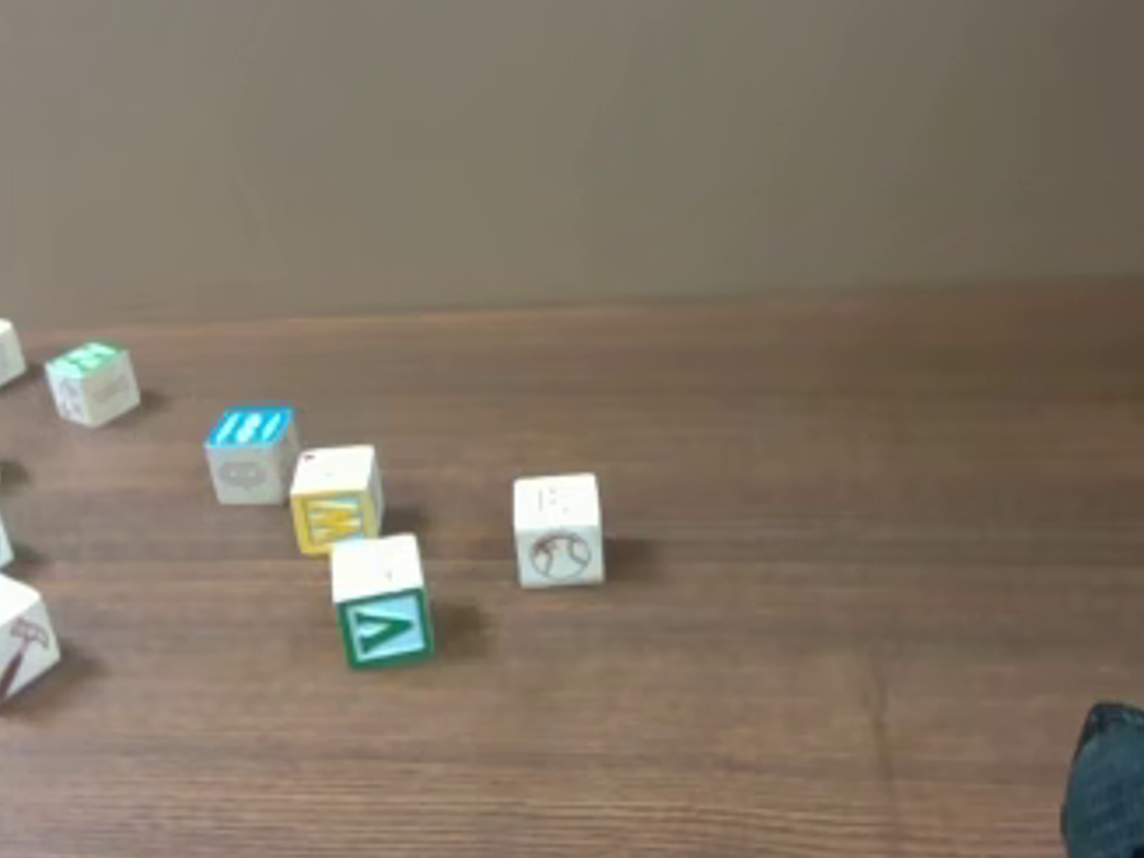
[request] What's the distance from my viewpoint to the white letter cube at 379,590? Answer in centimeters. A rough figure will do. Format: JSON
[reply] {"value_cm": 37}
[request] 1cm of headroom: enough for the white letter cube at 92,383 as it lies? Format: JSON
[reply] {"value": false}
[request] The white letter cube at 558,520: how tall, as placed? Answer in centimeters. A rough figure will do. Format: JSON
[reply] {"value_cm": 3}
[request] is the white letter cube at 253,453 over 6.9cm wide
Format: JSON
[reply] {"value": false}
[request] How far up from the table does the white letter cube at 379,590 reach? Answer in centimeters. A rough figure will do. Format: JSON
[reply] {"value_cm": 3}
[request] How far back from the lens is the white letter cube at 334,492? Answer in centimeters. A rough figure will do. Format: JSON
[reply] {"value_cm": 43}
